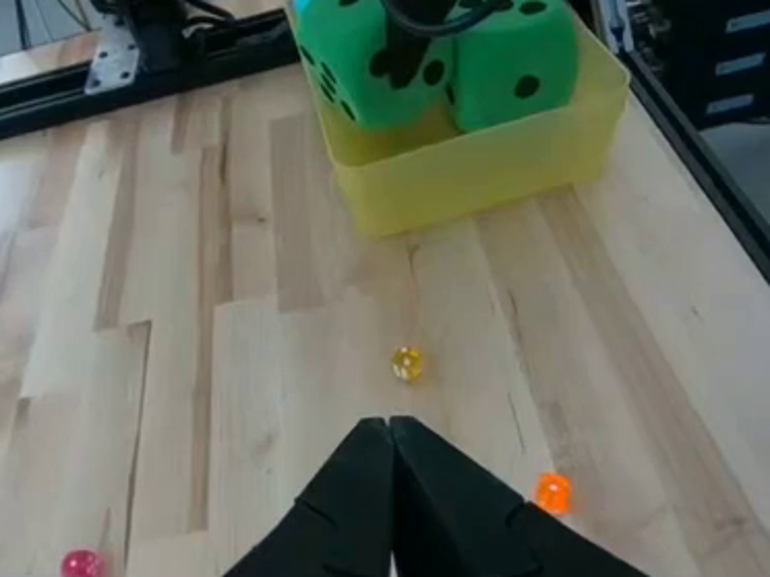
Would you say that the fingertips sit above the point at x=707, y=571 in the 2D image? yes
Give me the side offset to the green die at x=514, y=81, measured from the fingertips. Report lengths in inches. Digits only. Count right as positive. +4
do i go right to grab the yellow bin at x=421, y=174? yes
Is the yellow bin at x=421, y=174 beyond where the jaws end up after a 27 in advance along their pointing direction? no
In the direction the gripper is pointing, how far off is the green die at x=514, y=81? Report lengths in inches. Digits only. 14
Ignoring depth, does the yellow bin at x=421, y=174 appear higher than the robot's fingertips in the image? yes
